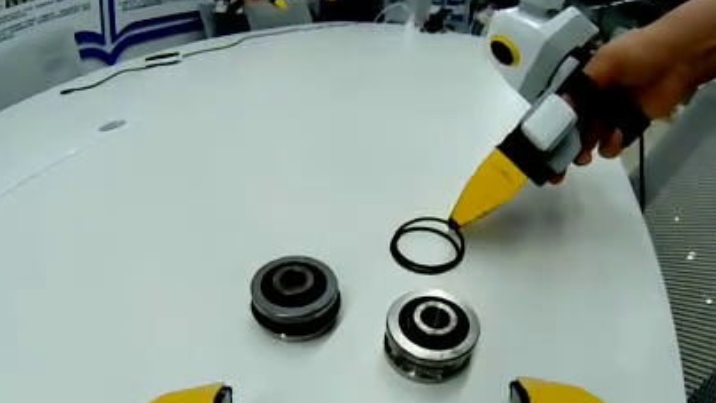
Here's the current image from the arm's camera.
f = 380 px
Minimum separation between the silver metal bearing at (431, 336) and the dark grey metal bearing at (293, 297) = 23 millimeters
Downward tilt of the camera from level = 32°
